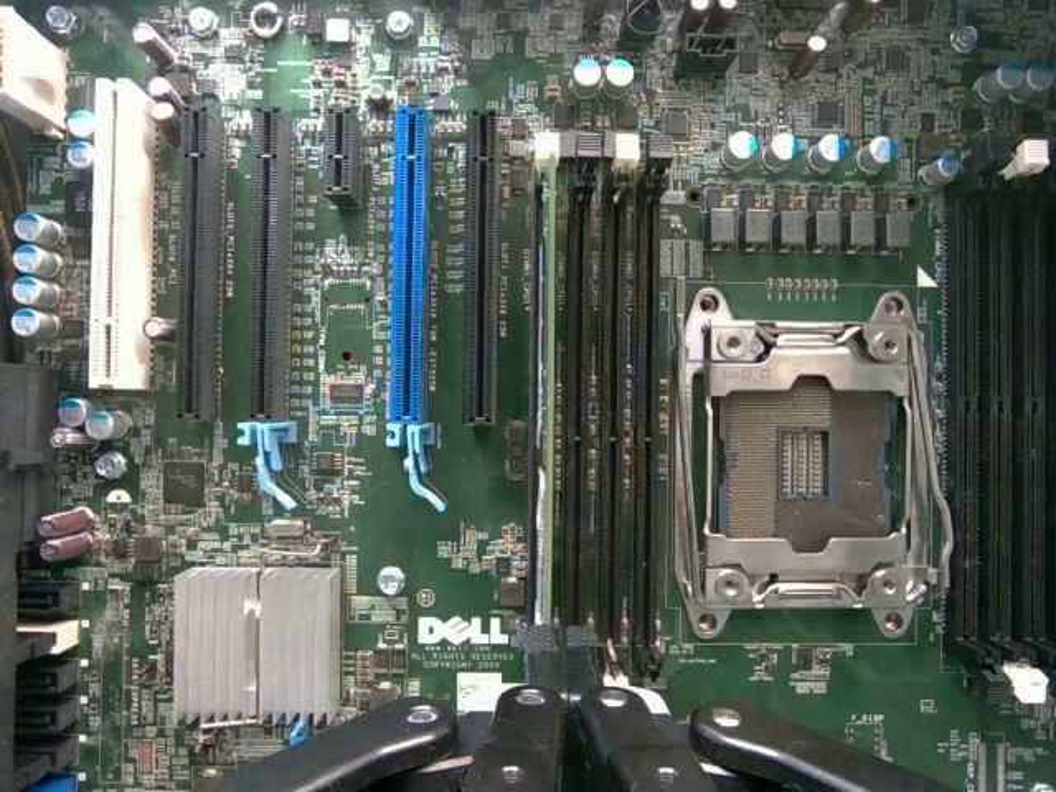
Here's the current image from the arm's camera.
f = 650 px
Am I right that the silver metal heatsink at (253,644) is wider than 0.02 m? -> yep
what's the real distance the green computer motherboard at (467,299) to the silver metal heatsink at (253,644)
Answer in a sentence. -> The segment joining the green computer motherboard at (467,299) and the silver metal heatsink at (253,644) has a length of 0.115 m.
